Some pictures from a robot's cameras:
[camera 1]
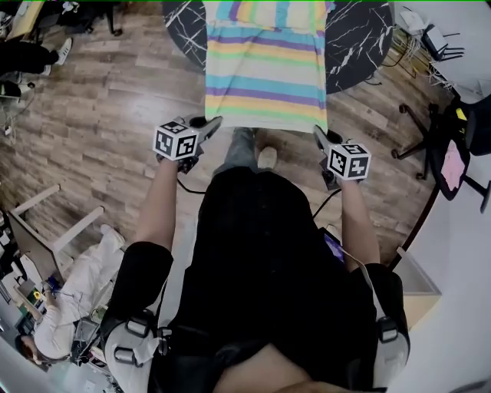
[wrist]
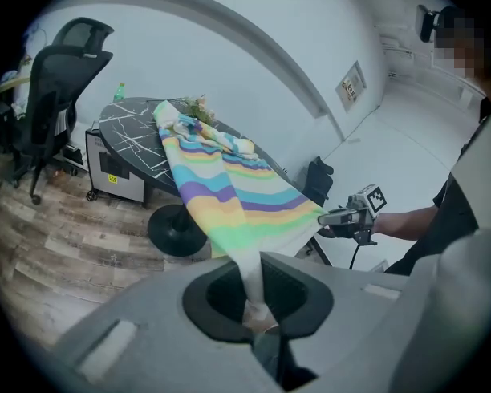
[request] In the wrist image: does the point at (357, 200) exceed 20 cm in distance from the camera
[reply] Yes.
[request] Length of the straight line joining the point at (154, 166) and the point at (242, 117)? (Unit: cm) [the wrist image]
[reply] 111.1 cm.
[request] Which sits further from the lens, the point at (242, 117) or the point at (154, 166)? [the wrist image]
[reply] The point at (242, 117).
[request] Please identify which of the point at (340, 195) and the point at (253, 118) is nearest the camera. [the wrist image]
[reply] The point at (253, 118).
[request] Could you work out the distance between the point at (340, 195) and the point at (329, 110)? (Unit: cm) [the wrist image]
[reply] 114.1 cm.
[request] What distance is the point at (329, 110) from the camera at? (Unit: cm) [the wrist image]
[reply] 101.6 cm.
